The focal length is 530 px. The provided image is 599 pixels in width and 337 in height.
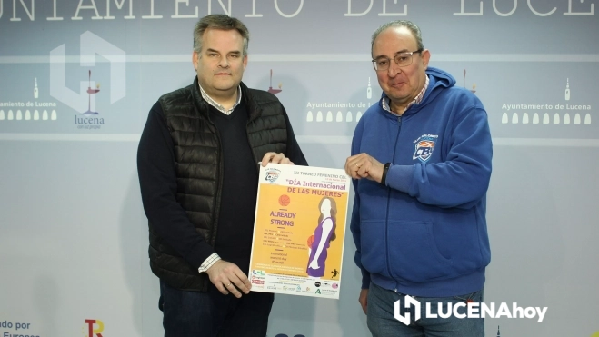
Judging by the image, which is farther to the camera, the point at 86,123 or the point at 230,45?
the point at 86,123

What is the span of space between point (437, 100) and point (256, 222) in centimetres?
86

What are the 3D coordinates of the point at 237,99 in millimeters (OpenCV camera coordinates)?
(-266, -298, 2277)

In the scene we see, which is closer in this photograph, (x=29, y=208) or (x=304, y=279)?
(x=304, y=279)

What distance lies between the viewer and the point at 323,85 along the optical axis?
3.21 meters

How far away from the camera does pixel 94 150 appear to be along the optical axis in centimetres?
340

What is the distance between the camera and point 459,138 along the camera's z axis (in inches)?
74.6

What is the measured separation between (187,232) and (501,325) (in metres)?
2.10

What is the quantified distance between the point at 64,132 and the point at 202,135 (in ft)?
5.68

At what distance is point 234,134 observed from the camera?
86.6 inches

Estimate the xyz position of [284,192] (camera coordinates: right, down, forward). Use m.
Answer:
(-0.06, 0.10, 2.15)

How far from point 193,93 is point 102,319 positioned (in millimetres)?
1981

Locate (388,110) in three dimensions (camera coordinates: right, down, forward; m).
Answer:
(0.36, -0.23, 2.12)

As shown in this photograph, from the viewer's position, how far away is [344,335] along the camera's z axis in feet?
10.9

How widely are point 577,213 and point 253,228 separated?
6.63 ft

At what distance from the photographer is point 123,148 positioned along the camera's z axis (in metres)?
3.38

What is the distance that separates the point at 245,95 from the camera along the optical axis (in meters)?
2.29

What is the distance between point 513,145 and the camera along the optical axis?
311 centimetres

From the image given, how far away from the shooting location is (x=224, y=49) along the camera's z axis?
2.12 metres

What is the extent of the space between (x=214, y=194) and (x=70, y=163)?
1746 millimetres

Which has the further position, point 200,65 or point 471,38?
point 471,38
